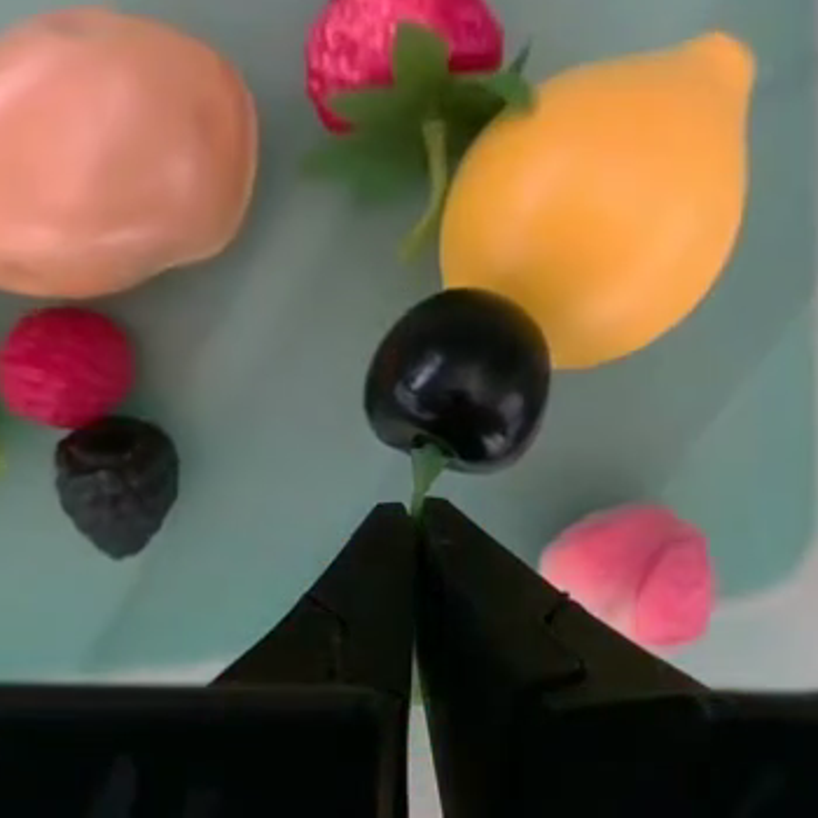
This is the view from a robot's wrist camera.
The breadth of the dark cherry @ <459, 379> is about 2.3 cm.
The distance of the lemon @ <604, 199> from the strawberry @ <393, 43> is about 3.7 cm.
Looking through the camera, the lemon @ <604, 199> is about 10.5 cm away.
